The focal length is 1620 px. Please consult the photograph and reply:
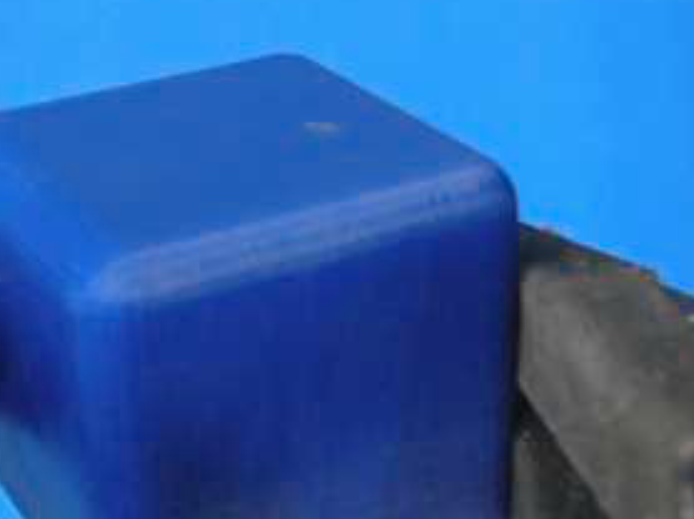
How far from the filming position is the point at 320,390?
0.129 meters

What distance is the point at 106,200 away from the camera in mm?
127

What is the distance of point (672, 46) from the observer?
1.452 ft

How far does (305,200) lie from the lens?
126 mm

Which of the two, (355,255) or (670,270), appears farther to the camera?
(670,270)

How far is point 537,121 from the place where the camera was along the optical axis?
43.0 centimetres

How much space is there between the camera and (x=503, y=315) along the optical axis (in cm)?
12.8

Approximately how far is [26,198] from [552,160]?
30.7cm

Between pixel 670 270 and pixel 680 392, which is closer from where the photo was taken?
pixel 680 392

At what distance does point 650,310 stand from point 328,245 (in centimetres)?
2.4

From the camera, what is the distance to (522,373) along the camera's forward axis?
129 mm

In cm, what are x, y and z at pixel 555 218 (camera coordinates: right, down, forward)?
(5.3, -1.1, 42.2)

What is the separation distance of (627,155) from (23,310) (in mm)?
317

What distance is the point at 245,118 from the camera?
144 mm

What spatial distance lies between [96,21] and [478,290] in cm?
29.9

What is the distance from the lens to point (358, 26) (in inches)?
16.90

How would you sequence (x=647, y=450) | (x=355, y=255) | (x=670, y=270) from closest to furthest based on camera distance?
1. (x=647, y=450)
2. (x=355, y=255)
3. (x=670, y=270)

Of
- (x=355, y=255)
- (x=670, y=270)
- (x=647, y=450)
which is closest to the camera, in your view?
(x=647, y=450)

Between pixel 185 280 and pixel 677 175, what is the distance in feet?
1.076

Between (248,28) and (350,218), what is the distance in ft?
0.999

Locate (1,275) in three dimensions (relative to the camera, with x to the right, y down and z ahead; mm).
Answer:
(-29, 1, 135)

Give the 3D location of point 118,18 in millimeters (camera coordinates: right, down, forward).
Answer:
(-59, -63, 418)

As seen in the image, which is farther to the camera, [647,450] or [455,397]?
[455,397]
